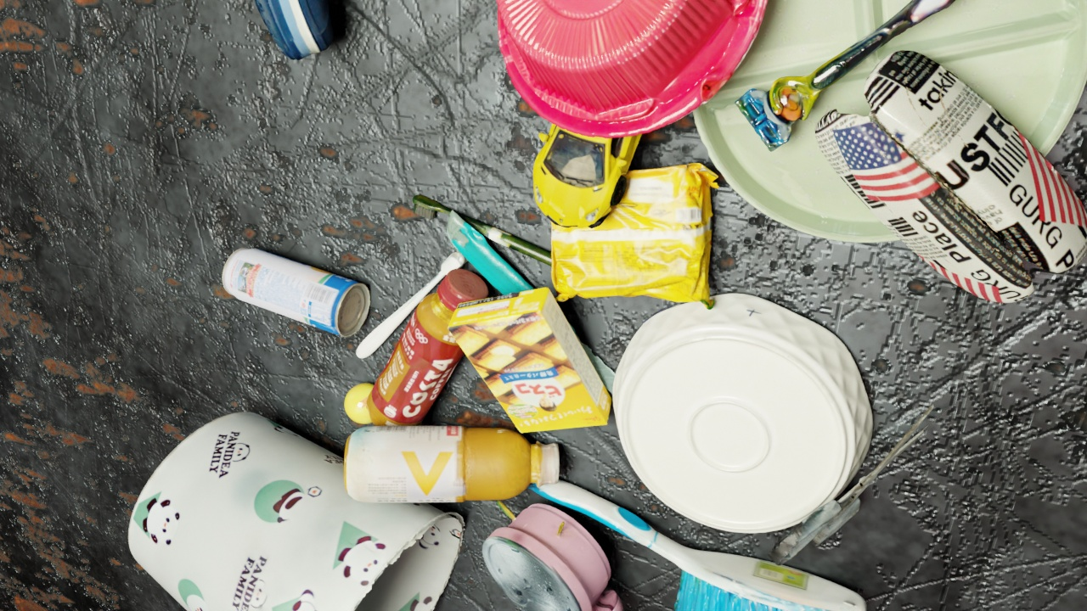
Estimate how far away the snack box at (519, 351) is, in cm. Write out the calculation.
Edge pixels: (491, 297), (571, 428)
Real size across the view ≈ 12.8 cm
Apparent size = sqrt((571 - 491)^2 + (428 - 297)^2) = 153 px
Focal length ≈ 780 px
Depth = focal length * real size / apparent size = 780 * 12.8 / 153 = 65.3 cm
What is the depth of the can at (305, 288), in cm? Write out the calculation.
Edge pixels: (223, 267), (367, 315)
Real size across the view ≈ 14.5 cm
Apparent size = sqrt((367 - 223)^2 + (315 - 267)^2) = 152 px
Depth = focal length * real size / apparent size = 780 * 14.5 / 152 = 74.4 cm
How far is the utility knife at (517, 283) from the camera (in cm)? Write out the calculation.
Edge pixels: (443, 211), (612, 385)
Real size across the view ≈ 20.6 cm
Apparent size = sqrt((612 - 443)^2 + (385 - 211)^2) = 243 px
Depth = focal length * real size / apparent size = 780 * 20.6 / 243 = 66.1 cm
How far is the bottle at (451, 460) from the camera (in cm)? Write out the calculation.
Edge pixels: (343, 464), (559, 464)
Real size across the view ≈ 19.5 cm
Apparent size = 559 - 343 = 216 px
Depth = focal length * real size / apparent size = 780 * 19.5 / 216 = 70.4 cm
